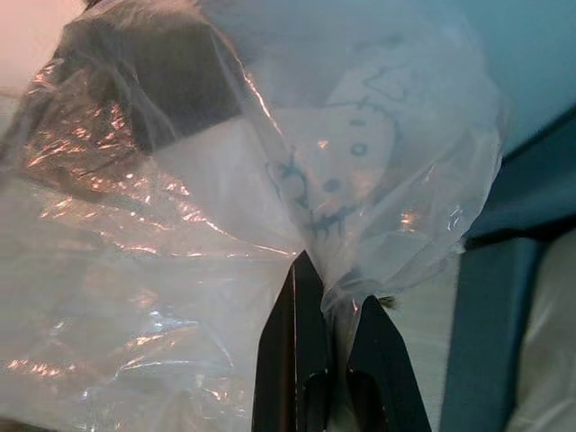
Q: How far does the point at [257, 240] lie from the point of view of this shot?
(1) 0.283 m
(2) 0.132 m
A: (2)
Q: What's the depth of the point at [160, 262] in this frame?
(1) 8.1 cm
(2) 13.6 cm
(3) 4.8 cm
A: (2)
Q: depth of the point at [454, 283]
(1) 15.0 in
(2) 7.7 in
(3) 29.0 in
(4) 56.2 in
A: (3)
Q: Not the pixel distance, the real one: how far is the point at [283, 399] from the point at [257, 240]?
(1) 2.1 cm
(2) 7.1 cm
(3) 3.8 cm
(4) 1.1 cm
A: (2)
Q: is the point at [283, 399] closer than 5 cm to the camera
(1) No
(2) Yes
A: (1)
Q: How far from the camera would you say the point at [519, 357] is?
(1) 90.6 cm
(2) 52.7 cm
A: (2)
